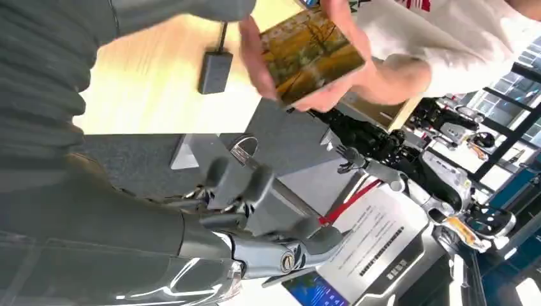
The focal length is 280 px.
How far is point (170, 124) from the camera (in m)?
0.476
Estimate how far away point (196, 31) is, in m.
0.403
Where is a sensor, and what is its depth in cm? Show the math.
Location: (214, 71)
Edges: (203, 55), (231, 62)
Apparent size = √((231 − 203)² + (62 − 55)²) = 29 px
Actual size ≈ 4.9 cm
Depth = focal length × actual size ÷ apparent size = 280 × 4.9 ÷ 29 = 47.3 cm
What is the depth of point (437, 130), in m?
3.590
